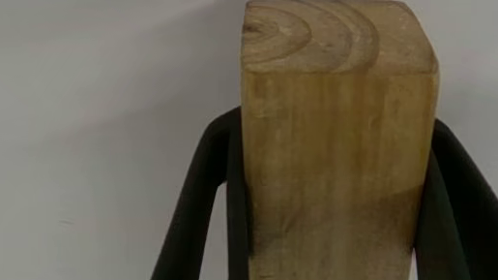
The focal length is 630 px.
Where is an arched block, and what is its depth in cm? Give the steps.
Location: (333, 186)
Edge pixels: (245, 173), (425, 173)
Apparent size = 425 - 245 = 180 px
Physical size ≈ 3.0 cm
Distance from the camera = focal length · physical size / apparent size = 630 · 3.0 / 180 = 10.5 cm
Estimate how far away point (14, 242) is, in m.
0.16
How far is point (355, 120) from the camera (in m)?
0.10
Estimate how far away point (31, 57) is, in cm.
13.0
